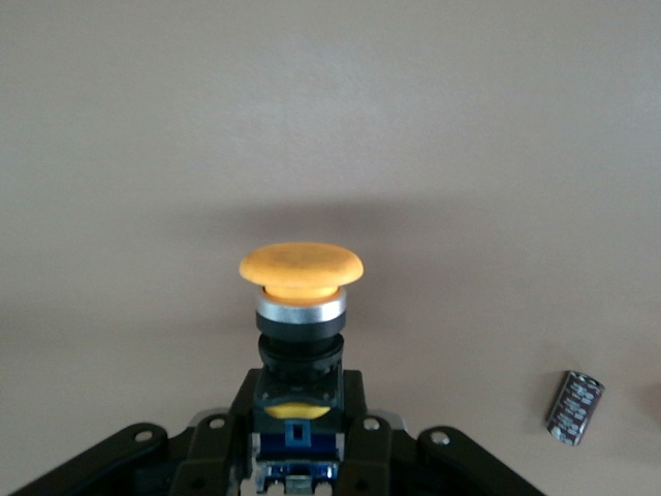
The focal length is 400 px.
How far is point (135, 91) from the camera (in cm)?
31.5
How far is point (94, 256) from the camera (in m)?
0.34
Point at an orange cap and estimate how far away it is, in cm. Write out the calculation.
Pixel: (301, 267)
Endpoints: (239, 270), (363, 270)
Size in pixels = 363 - 239 = 124 px
True size ~ 4.4 cm
Depth = focal length * true size / size in pixels = 400 * 4.4 / 124 = 14.2 cm
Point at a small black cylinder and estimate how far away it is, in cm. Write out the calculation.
Pixel: (574, 408)
Endpoints: (557, 439), (586, 375)
Size in pixels = sqrt((586 - 557)**2 + (439 - 375)**2) = 70 px
True size ~ 6.5 cm
Depth = focal length * true size / size in pixels = 400 * 6.5 / 70 = 37.1 cm
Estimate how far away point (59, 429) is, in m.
0.38
